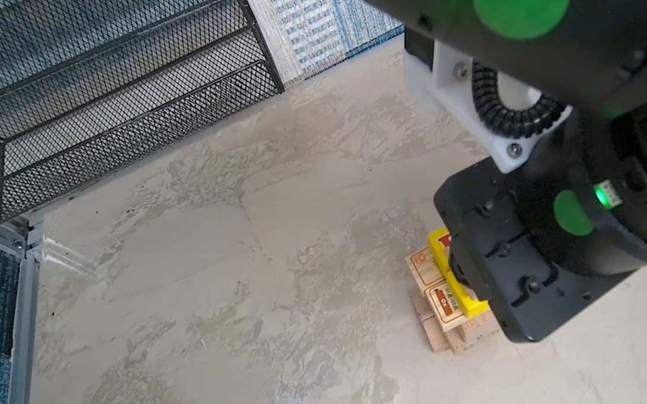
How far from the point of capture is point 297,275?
16.11 inches

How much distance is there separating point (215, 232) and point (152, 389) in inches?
6.23

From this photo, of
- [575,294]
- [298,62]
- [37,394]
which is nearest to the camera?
[575,294]

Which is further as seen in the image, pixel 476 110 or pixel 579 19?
pixel 476 110

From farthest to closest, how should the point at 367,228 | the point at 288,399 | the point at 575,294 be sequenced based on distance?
the point at 367,228, the point at 288,399, the point at 575,294

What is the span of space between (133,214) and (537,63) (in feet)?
1.741

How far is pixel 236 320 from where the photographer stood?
40.6 centimetres

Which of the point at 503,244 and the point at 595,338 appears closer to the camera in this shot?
the point at 503,244

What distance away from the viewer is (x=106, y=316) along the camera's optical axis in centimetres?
46.1

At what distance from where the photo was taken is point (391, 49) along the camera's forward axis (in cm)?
53.8

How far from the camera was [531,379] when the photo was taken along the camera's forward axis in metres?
0.288

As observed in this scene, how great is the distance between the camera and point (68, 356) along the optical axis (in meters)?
0.450

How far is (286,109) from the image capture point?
541 millimetres

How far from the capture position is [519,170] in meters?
0.147

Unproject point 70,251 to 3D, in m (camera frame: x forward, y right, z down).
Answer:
(0.531, -0.297, 0.058)

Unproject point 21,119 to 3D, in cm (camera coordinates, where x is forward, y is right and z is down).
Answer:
(51.8, -33.4, -8.4)

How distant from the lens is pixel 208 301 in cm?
42.8

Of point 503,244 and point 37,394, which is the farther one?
point 37,394

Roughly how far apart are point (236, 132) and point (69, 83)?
0.179 metres

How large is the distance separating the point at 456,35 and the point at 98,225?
551 millimetres

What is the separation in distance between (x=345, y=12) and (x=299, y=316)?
0.375 metres

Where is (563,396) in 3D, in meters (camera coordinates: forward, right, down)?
(0.275, 0.185, 0.141)

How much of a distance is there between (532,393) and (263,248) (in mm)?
290
